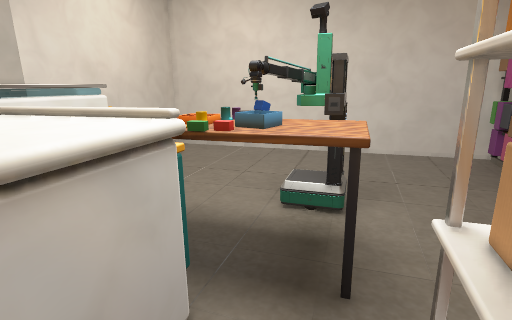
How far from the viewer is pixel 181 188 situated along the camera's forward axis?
139.3cm

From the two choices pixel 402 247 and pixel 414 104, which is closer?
pixel 402 247

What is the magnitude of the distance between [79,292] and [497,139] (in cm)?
457.1

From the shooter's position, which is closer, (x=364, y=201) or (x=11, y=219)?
(x=11, y=219)

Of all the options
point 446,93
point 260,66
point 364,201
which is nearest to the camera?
point 260,66

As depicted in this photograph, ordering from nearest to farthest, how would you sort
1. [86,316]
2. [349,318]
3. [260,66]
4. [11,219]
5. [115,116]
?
[11,219], [86,316], [115,116], [349,318], [260,66]

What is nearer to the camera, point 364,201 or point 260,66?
point 260,66

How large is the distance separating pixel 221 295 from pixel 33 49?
10.939 ft

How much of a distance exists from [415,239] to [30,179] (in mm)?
2249

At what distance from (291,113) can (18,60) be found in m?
3.648

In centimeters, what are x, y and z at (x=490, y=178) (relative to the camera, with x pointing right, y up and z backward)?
(272.0, -21.5, -345.5)

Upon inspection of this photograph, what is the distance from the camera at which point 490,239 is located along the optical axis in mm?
607

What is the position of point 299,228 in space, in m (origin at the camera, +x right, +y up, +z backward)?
(0.337, -0.530, -2.305)

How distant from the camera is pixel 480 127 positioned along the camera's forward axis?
4.256m

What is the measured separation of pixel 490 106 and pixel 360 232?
11.180 feet

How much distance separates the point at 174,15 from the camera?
17.492ft

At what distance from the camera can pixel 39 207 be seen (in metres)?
0.692

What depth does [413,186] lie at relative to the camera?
321.9 cm

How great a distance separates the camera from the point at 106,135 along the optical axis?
0.844m

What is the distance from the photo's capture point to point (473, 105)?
2.073 ft

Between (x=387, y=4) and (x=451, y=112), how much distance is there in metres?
1.812

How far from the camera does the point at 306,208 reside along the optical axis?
2.645m

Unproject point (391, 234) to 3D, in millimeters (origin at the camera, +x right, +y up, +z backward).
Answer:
(998, -549, -2194)
